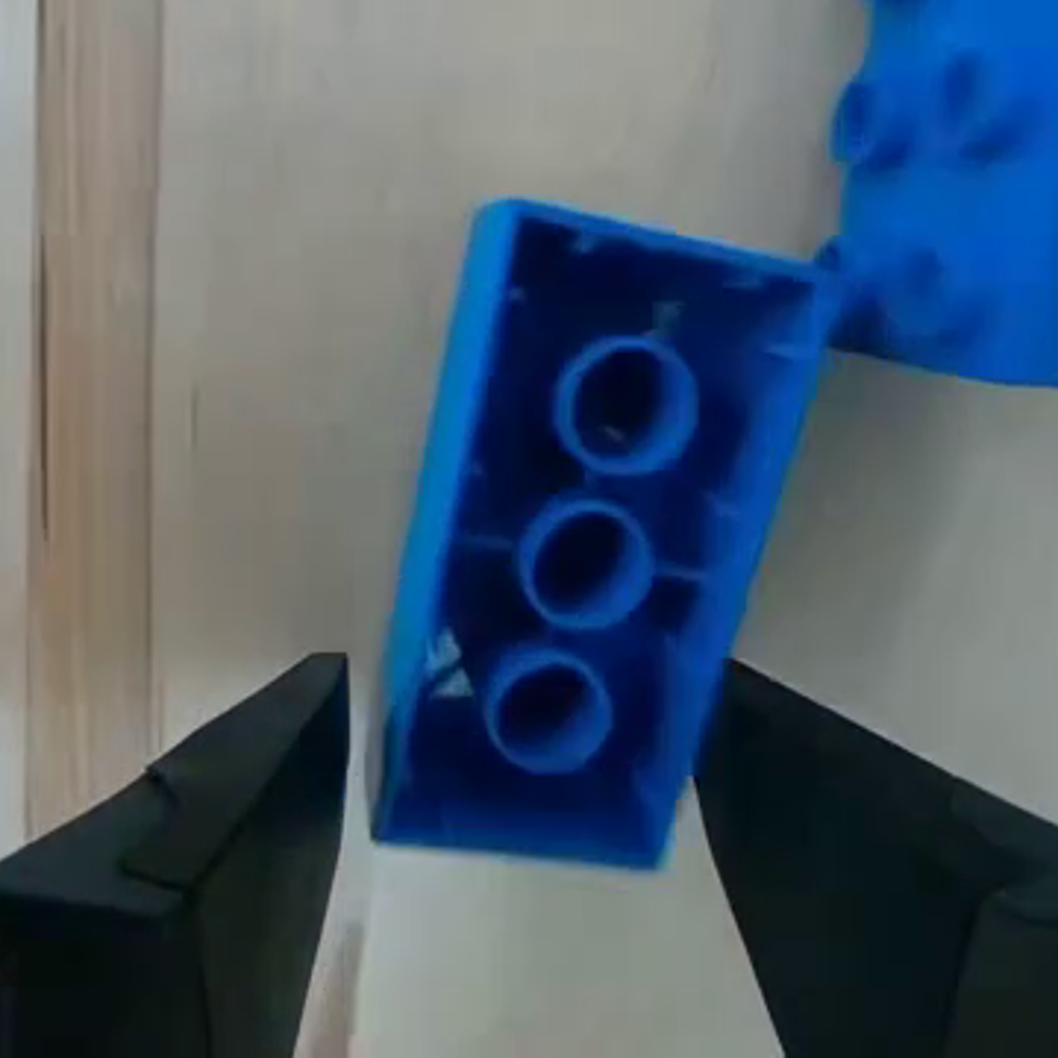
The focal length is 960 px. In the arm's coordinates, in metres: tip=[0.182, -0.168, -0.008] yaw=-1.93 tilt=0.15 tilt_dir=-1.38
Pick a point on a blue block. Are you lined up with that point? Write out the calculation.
Blue block: pixel (580, 545)
Where the gripper would land: (535, 704)
Offset right in the image ≈ 0.003 m
Offset up in the image ≈ 0.021 m
Image right, in the arm's axes = (cos(yaw), sin(yaw)) = (cos(-1.93), sin(-1.93)) = (-0.352, -0.936)
Image up, in the arm's axes = (-sin(yaw), cos(yaw)) = (0.936, -0.352)
Move = offset right × image right + offset up × image up = 0.003 × (-0.352, -0.936) + 0.021 × (0.936, -0.352) = (0.019, -0.010) m
New position = tip + move = (0.182, -0.168) + (0.019, -0.010) = (0.201, -0.178) m
Distance to move = √(0.019² + (-0.010)²) = 0.021 m
Lined up (within 0.02 m)? 0.021 ≥ 0.02, so no
